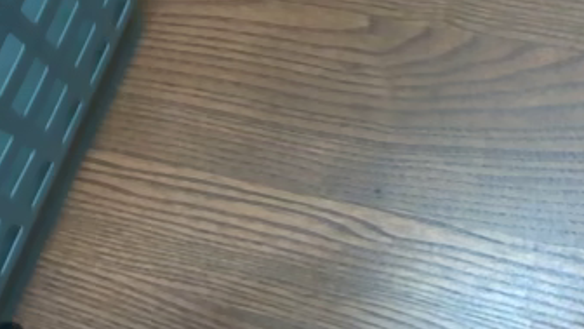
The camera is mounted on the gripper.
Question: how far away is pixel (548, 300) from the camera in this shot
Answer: 29.4 cm

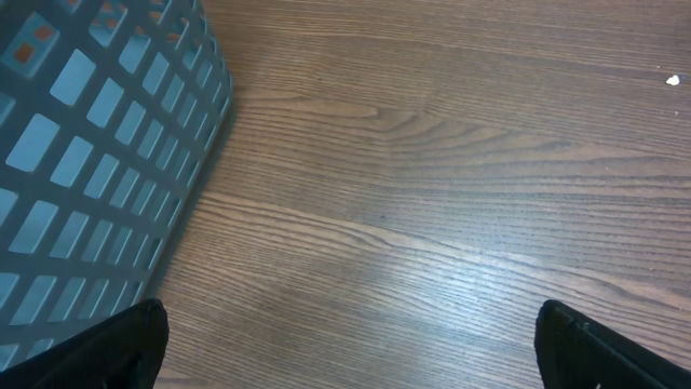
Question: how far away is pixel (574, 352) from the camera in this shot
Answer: 6.7 cm

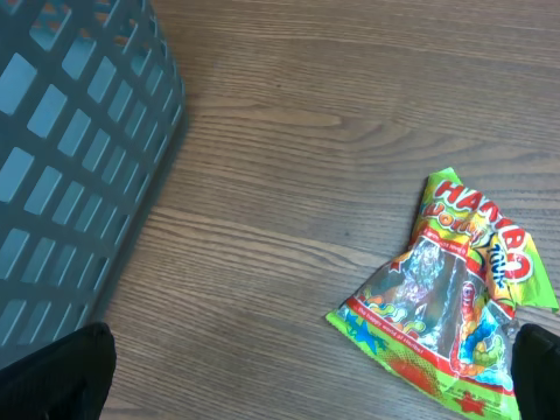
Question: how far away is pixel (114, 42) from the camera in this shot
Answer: 23.2 cm

